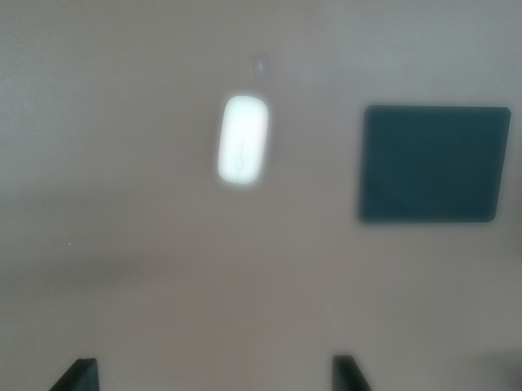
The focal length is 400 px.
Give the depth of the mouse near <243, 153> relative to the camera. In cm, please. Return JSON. {"estimate_cm": 51.7}
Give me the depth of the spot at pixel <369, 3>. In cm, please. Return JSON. {"estimate_cm": 51.6}
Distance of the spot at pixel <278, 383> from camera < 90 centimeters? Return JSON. {"estimate": true}
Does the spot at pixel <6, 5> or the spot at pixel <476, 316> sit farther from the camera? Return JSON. {"estimate": "spot at pixel <476, 316>"}
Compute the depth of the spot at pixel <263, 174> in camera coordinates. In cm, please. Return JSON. {"estimate_cm": 54.1}
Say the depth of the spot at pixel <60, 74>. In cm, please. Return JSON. {"estimate_cm": 48.9}
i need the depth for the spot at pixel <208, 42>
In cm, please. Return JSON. {"estimate_cm": 50.3}
